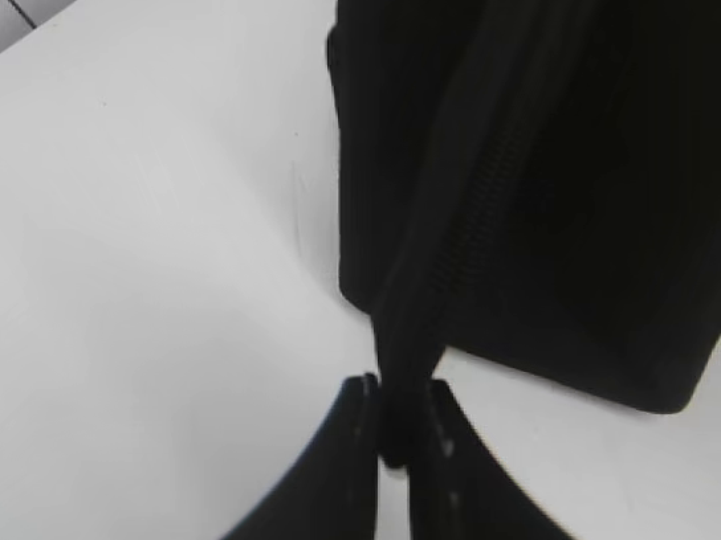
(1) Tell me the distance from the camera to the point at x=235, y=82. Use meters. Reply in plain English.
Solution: About 0.341 metres.
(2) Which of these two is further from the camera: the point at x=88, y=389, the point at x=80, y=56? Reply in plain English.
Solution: Probably the point at x=80, y=56.
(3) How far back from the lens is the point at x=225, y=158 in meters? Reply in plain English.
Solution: Estimated at 0.325 metres.
